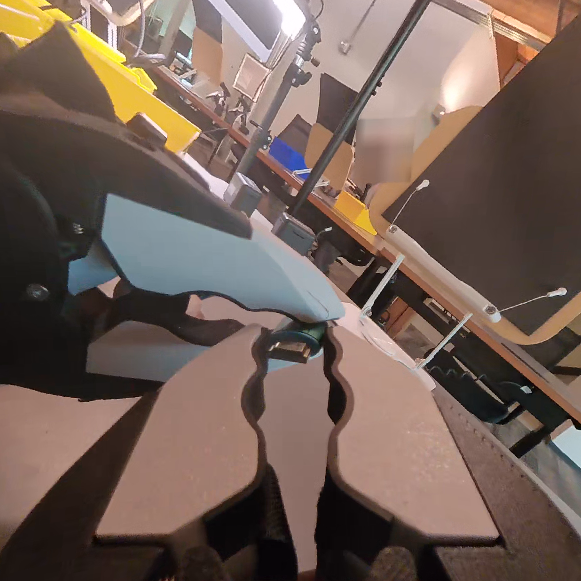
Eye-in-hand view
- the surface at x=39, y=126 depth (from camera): 98 millimeters.
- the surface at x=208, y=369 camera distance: 101 millimeters.
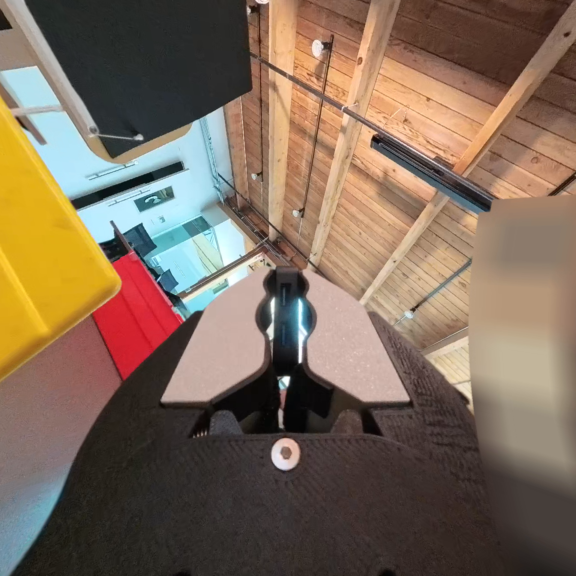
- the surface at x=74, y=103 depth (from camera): 368 millimeters.
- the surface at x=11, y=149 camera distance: 97 millimeters.
